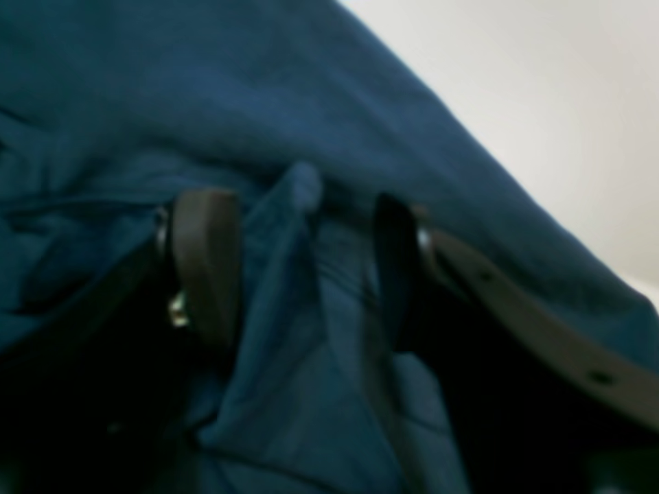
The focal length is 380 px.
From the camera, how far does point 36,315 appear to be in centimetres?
10.5

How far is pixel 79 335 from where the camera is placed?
5.9cm

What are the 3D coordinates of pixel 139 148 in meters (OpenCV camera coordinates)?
(-0.056, -0.029, 0.107)

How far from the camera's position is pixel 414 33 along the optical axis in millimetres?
137

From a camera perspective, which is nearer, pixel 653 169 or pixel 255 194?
pixel 255 194

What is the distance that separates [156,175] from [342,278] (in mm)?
67

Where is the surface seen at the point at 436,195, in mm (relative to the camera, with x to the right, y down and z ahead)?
(36, -17, 128)

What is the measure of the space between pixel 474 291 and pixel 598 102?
0.140m

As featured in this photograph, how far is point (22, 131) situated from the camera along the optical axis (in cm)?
10.0

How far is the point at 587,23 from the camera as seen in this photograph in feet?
0.509

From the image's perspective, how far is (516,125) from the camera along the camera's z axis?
0.153m

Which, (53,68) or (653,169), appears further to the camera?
(653,169)

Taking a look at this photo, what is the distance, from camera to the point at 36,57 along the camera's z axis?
0.101m

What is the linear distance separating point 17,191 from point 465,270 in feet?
0.392

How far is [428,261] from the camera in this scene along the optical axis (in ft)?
0.274

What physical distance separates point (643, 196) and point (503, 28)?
0.099m

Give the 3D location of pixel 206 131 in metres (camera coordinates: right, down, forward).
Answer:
(-0.037, -0.034, 0.110)

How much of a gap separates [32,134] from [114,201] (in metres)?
0.028

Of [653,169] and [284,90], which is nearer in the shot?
[284,90]

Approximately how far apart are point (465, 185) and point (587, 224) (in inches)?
3.00

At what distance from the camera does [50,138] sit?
0.101 meters
